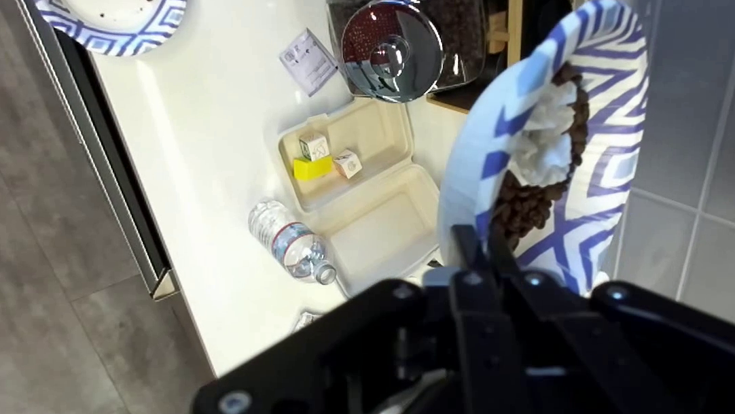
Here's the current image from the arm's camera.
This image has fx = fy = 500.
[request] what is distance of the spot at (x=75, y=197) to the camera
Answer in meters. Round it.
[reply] 1.43
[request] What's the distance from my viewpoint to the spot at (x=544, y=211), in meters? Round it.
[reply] 0.22
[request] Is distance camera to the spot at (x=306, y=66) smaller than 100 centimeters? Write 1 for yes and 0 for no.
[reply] 1
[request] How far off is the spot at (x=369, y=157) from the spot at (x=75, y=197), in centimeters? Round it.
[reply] 102
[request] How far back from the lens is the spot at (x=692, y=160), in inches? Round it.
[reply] 26
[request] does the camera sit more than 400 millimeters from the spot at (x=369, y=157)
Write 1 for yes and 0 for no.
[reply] 1
